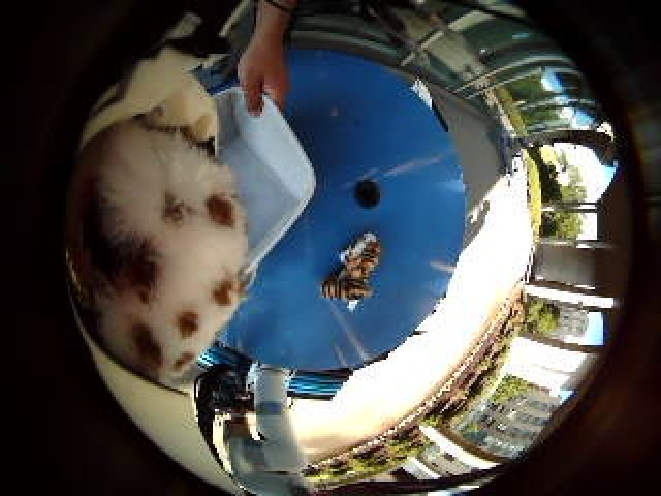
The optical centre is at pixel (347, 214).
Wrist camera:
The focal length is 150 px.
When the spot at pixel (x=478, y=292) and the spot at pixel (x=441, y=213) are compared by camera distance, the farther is the spot at pixel (x=478, y=292).
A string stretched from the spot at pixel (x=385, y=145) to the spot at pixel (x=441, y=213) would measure 31.9 centimeters.
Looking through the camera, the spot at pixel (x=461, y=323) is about 226.0 centimeters away.
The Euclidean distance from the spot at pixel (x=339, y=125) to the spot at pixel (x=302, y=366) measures 67.7 centimeters.
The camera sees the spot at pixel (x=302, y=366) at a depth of 34.5 centimeters.
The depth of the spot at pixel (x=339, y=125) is 36.2 centimeters.
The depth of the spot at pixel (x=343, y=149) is 37.0 centimeters.
